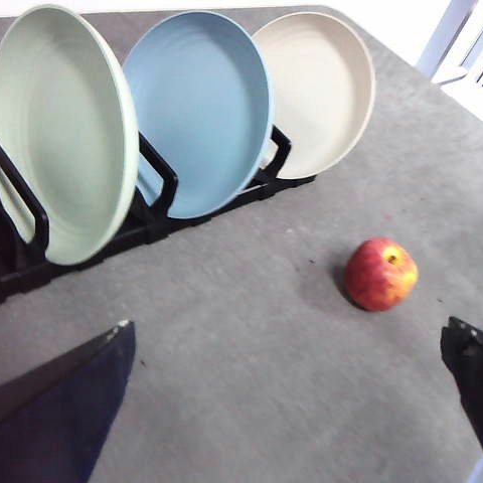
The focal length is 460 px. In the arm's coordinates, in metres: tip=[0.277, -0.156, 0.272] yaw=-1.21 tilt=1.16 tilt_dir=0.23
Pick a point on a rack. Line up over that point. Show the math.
Rack: at (2, 257)
Going straight down, the gripper lands: below the picture
Offset right in the picture ≈ -0.181 m
Offset up in the picture ≈ 0.187 m
Picture right, in the arm's axes = (cos(yaw), sin(yaw)) = (cos(-1.21), sin(-1.21)) = (0.353, -0.936)
Picture up, in the arm's axes = (-sin(yaw), cos(yaw)) = (0.936, 0.353)
Move = offset right × picture right + offset up × picture up = -0.181 × (0.353, -0.936) + 0.187 × (0.936, 0.353) = (0.111, 0.235) m
Goal = tip + move = (0.277, -0.156) + (0.111, 0.235) = (0.388, 0.079) m
Length of the move = √(0.111² + 0.235²) = 0.260 m
Lined up to begin with (within 0.02 m)? 0.260 ≥ 0.02, so no
